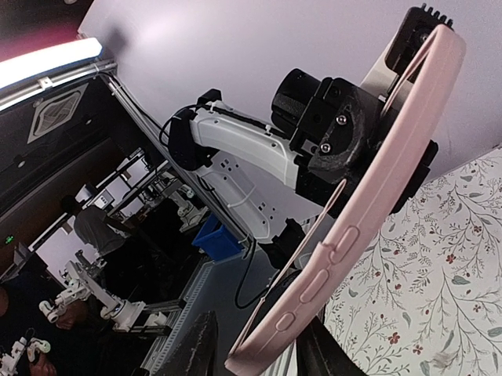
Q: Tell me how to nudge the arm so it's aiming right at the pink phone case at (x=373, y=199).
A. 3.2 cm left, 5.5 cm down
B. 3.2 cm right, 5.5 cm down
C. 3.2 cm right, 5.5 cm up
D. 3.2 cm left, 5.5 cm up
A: C.
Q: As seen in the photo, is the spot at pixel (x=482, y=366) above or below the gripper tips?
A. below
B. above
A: A.
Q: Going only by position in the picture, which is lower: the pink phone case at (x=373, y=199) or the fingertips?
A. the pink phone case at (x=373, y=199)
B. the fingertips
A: B.
